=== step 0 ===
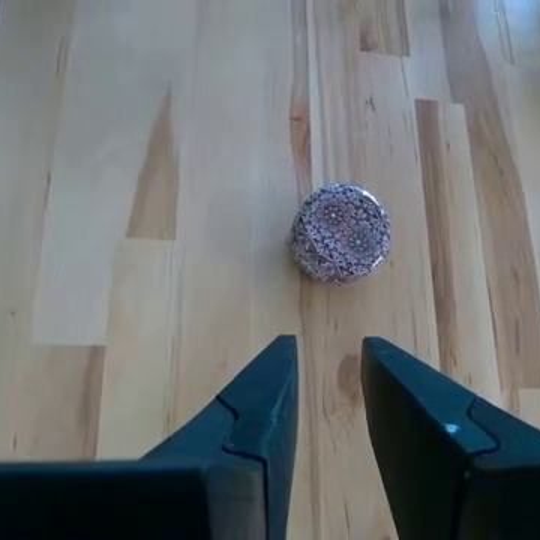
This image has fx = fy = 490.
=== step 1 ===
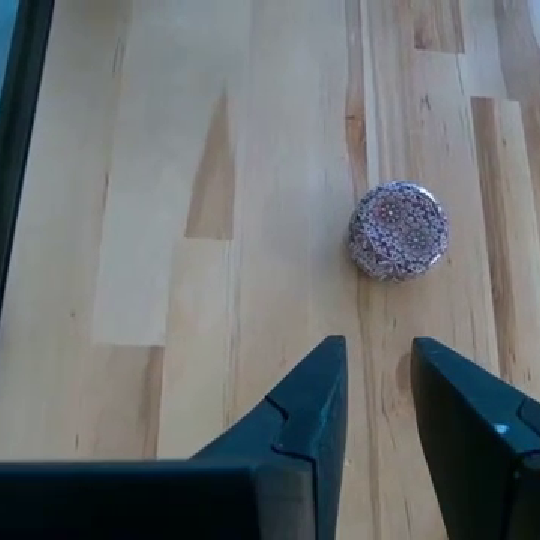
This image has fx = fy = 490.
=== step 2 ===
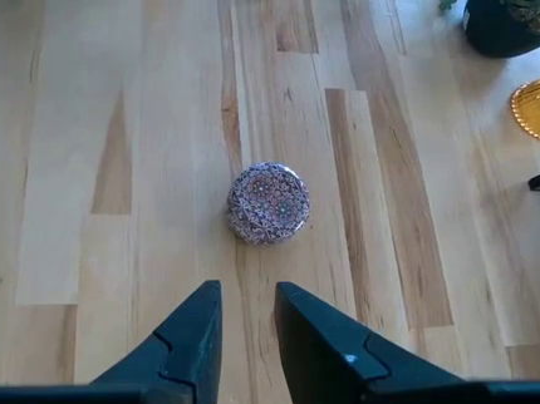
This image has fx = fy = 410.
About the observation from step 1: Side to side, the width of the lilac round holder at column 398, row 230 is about 6.3 cm.
